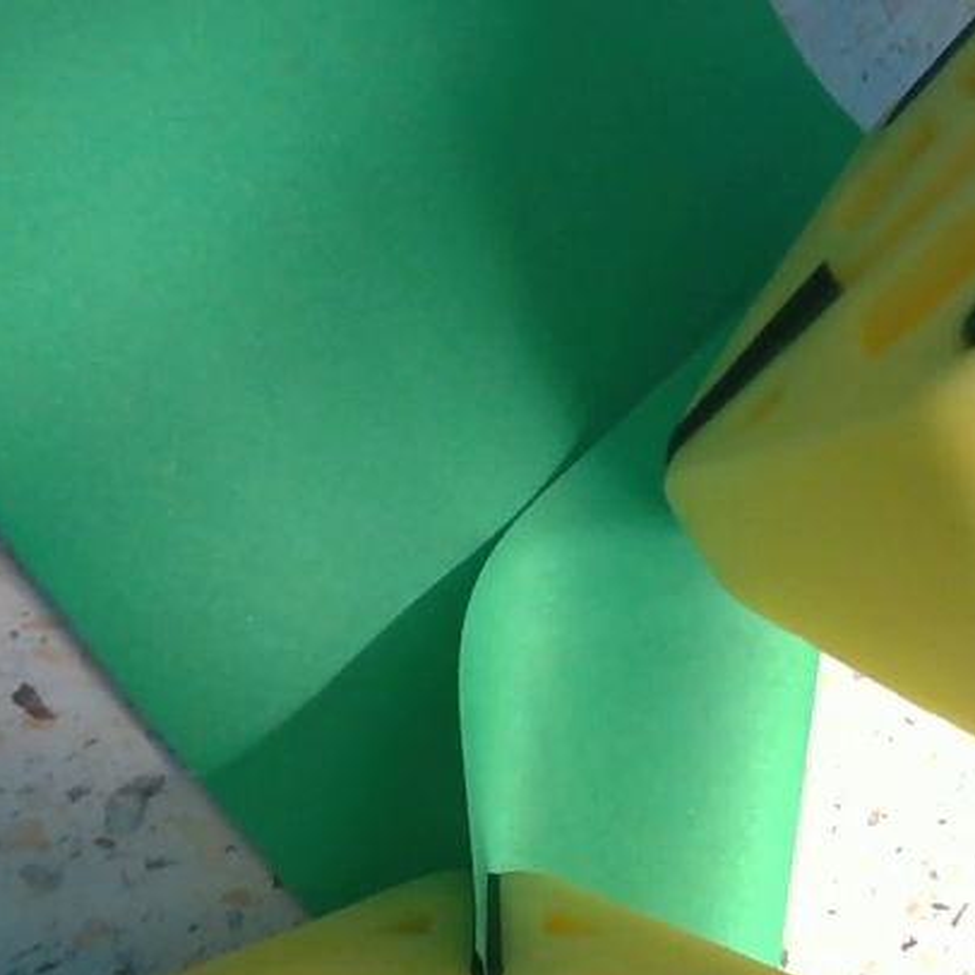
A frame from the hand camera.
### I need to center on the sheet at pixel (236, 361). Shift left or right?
left

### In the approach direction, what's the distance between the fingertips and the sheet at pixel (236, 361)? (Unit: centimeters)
1.2

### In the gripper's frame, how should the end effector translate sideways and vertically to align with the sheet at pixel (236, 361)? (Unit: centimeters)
left 2.2, then up 5.3

